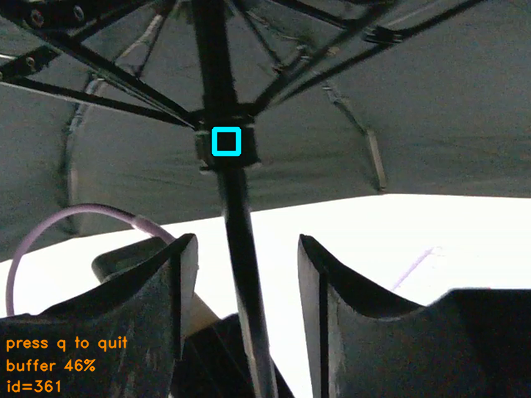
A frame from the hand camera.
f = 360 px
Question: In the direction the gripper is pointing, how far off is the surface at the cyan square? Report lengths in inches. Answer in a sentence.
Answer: Along the tool axis, the surface at the cyan square sits beyond the tool tip by 0.5 inches.

